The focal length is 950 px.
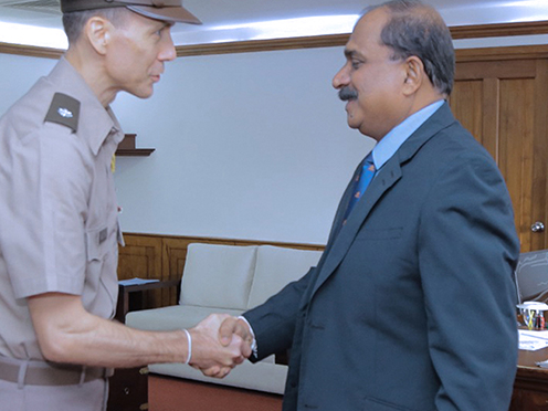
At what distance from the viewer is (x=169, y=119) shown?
843cm

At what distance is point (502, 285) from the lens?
1657mm

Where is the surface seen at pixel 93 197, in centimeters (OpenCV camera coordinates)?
(-33, -2, 172)

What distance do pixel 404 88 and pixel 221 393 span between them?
16.1 ft

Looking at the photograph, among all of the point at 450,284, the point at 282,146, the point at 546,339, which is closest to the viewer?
the point at 450,284

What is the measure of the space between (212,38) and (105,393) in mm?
6553

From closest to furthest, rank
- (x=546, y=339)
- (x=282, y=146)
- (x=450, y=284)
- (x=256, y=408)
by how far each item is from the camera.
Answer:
(x=450, y=284) → (x=546, y=339) → (x=256, y=408) → (x=282, y=146)

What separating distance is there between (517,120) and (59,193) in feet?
18.8

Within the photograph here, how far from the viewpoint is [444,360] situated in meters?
1.63

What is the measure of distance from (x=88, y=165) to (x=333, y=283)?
1.65 ft

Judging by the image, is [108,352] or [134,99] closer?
[108,352]

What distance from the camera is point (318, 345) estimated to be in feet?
5.90

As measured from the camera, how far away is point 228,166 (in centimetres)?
808

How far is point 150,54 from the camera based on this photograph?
1.85 metres

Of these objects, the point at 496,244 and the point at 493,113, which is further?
the point at 493,113

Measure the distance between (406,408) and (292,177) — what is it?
19.9 feet

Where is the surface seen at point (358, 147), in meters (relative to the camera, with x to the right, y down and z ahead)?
(0.65, -0.45, 7.36)

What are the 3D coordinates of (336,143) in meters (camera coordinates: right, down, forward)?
(0.49, -0.49, 7.50)

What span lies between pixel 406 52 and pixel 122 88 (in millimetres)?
554

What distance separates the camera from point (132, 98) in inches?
341

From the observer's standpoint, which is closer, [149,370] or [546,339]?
[546,339]

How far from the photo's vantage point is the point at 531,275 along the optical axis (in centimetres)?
414

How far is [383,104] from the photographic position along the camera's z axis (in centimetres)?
185
